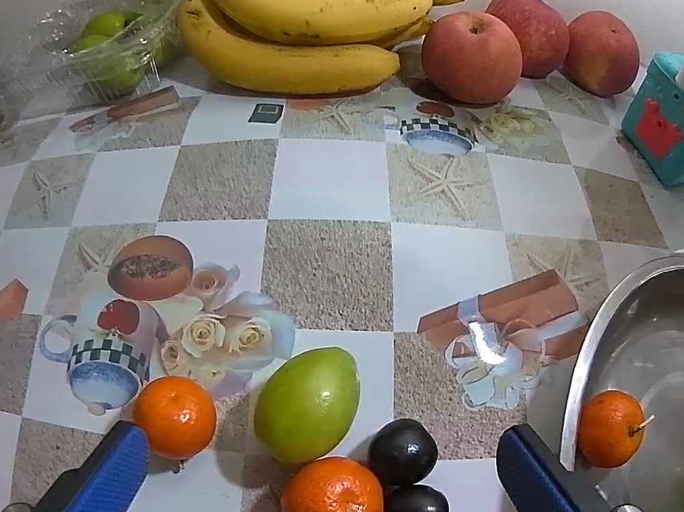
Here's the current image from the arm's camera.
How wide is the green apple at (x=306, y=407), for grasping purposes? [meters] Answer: 0.050 meters
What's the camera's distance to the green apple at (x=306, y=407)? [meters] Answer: 0.156 meters
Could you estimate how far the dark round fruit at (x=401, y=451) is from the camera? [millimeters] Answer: 159 millimeters
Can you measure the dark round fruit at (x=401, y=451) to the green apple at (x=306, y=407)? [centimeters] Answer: 4.3 centimeters
